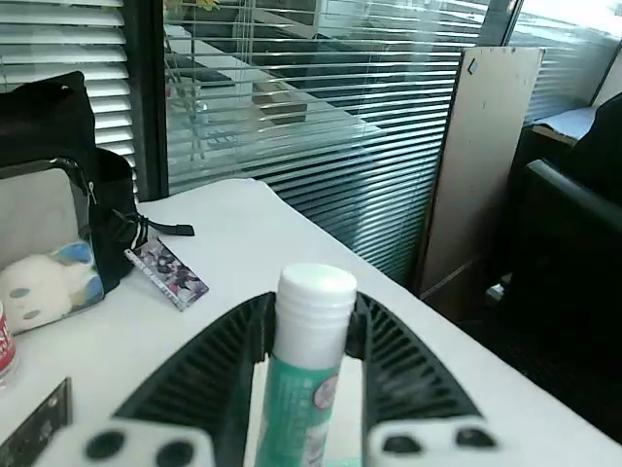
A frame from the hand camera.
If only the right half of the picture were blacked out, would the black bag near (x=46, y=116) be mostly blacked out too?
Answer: No.
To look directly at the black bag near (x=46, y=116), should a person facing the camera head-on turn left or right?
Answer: Right.
